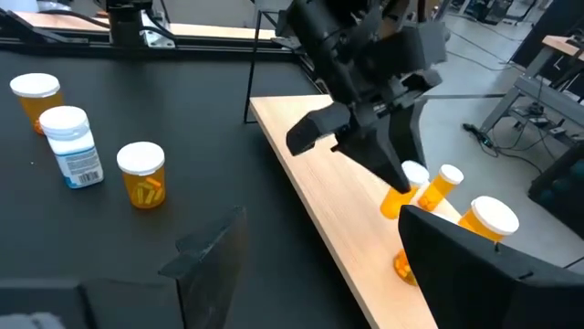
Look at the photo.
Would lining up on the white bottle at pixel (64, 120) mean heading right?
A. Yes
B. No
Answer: B
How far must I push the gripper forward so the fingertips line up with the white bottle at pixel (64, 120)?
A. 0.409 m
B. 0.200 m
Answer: B
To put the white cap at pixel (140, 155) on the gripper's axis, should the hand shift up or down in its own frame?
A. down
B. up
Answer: A
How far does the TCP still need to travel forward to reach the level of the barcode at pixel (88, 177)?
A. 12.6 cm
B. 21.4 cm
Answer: B
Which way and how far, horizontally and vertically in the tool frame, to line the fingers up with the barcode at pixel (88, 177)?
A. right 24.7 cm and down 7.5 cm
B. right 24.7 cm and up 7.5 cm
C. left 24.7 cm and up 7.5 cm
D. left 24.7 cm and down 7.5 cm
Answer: D
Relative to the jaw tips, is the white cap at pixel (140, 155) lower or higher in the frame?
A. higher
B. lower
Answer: A
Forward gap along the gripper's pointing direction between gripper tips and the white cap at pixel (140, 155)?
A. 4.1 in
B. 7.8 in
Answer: B
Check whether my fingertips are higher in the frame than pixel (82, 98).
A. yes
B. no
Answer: B
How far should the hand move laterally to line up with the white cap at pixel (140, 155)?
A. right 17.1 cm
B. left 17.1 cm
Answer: B
